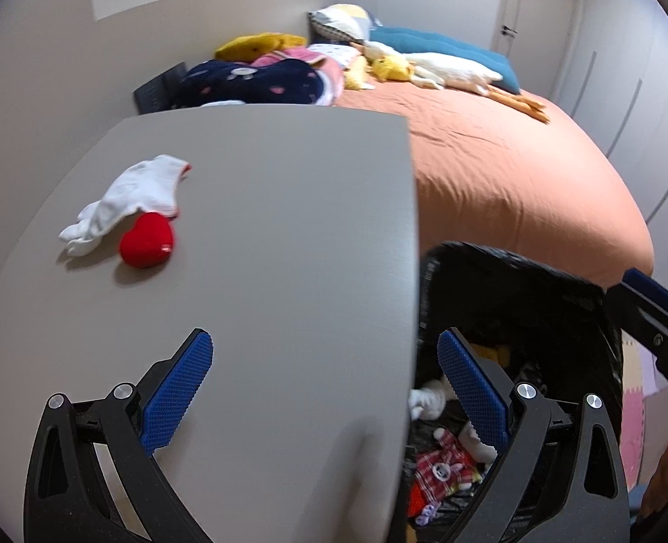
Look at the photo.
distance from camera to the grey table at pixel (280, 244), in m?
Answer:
Estimated at 0.19 m.
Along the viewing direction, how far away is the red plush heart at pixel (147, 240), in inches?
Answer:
The camera is 7 in from the red plush heart at pixel (147, 240).
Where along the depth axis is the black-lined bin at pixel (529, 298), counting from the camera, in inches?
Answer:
It's 12 in away.
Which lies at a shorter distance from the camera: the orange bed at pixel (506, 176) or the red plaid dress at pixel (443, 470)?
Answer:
Should be the red plaid dress.
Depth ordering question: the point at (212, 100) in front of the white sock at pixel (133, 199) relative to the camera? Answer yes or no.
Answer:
No.
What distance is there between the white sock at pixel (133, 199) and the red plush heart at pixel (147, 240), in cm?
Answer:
4 cm
